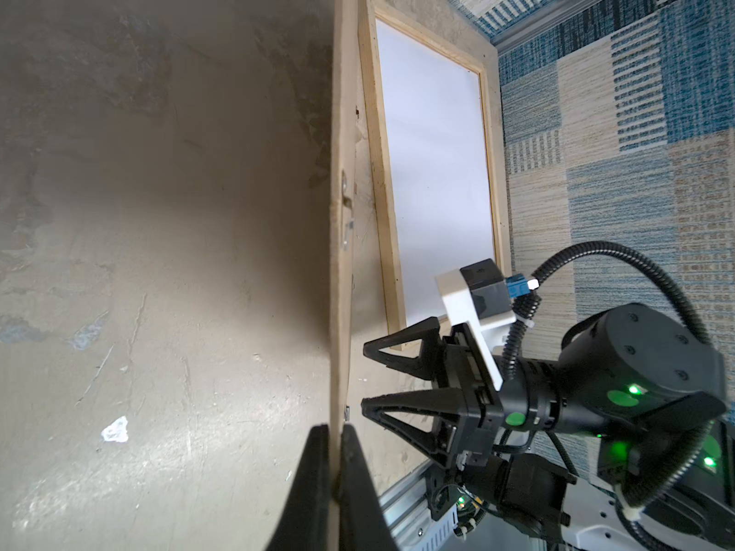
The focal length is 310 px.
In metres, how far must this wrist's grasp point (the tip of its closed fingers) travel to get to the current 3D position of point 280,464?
0.26

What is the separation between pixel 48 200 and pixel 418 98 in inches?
18.70

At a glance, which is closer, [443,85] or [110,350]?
[110,350]

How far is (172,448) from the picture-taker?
23.7cm

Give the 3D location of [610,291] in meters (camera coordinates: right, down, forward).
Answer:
(0.460, 0.027, 0.650)

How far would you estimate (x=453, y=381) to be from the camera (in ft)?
0.88

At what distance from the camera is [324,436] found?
8.6 centimetres

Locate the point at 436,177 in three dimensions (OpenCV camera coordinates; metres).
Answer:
(0.108, -0.151, 0.518)

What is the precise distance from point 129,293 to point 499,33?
2.780 feet

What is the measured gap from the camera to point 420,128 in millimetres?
492

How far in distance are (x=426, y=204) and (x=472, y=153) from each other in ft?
0.63

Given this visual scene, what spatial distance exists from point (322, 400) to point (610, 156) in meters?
0.68

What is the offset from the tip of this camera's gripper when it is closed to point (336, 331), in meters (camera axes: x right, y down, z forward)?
(0.002, -0.032, 0.002)

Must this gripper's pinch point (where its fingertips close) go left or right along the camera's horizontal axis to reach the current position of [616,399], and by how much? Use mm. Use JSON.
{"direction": "right", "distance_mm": 183}

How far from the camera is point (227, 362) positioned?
0.27 metres

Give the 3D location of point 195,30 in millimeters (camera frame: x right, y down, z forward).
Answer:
(-154, -205, 253)

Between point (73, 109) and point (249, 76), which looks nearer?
point (73, 109)

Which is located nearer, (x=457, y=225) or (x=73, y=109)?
(x=73, y=109)

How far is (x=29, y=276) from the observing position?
0.582 ft

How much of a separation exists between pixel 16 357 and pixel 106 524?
128 millimetres

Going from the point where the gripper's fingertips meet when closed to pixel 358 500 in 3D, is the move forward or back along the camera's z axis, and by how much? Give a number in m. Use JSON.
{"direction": "back", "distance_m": 0.029}

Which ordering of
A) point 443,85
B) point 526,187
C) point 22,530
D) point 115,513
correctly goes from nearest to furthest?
1. point 22,530
2. point 115,513
3. point 443,85
4. point 526,187

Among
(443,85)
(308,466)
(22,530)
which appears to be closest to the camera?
(308,466)

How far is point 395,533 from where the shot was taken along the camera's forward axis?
424 mm

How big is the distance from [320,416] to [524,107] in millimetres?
746

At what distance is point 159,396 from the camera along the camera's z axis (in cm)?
23.0

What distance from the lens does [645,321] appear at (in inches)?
9.44
